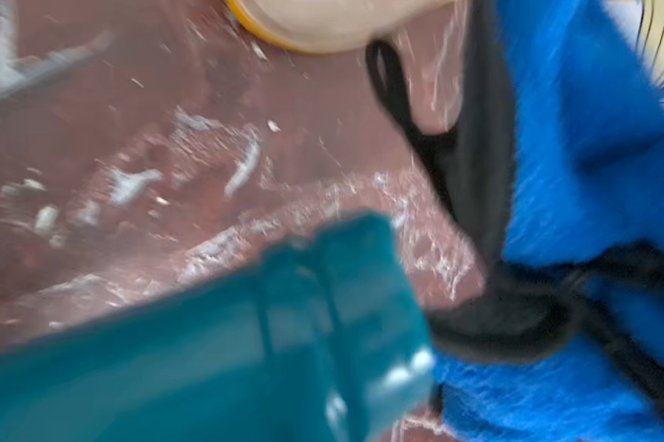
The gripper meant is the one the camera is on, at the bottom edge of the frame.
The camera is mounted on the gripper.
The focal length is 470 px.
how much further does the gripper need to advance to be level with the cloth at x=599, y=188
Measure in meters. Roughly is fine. Approx. 0.04 m
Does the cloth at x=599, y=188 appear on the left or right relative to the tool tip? Right
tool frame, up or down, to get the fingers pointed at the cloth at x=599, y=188 Up
